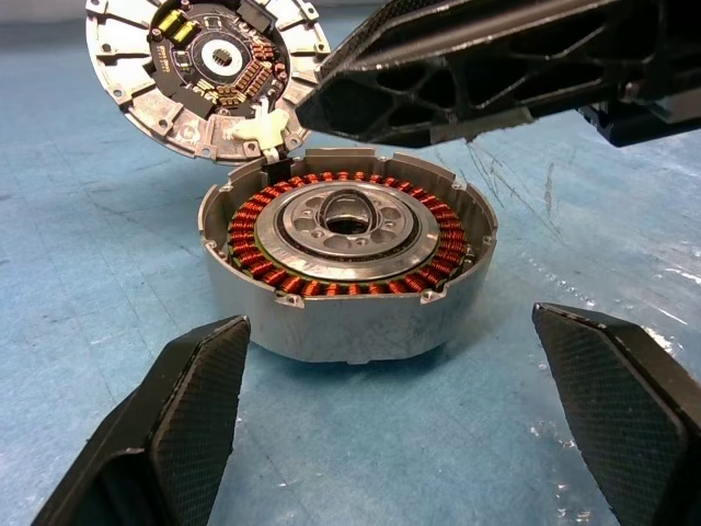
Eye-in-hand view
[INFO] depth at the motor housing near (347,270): 4.9 in
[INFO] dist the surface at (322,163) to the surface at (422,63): 3.7 in
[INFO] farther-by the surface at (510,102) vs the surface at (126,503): 0.8 in
